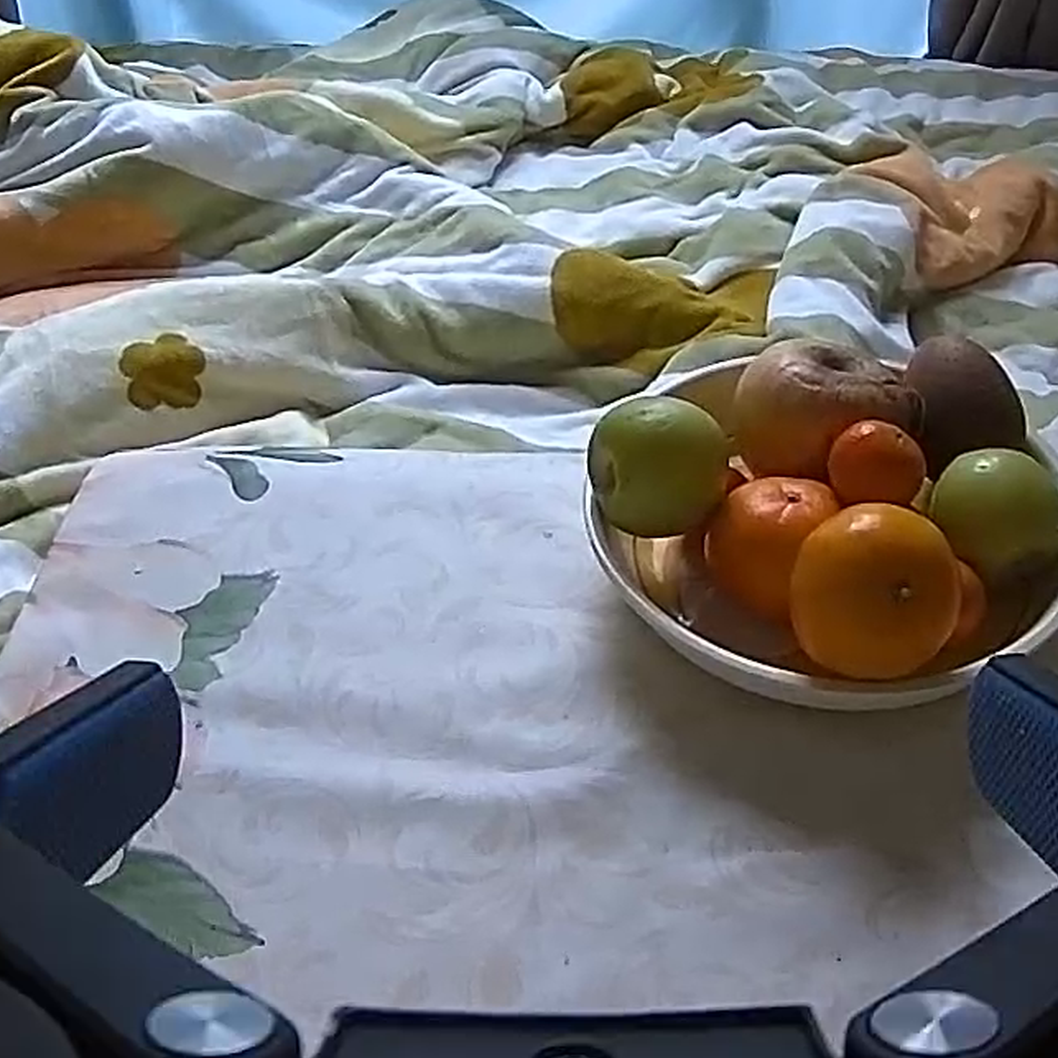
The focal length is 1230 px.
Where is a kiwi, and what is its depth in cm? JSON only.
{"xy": [968, 405], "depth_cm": 46.9}
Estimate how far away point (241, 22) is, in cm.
161.6
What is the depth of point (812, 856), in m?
0.365
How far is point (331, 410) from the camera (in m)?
0.868
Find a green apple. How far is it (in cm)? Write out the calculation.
Location: (657, 450)
Endpoints: (588, 465), (728, 465)
Size in pixels = 728 - 588 = 140 px
True size ≈ 5.0 cm
Distance = focal length × true size / size in pixels = 1230 × 5.0 / 140 = 43.9 cm
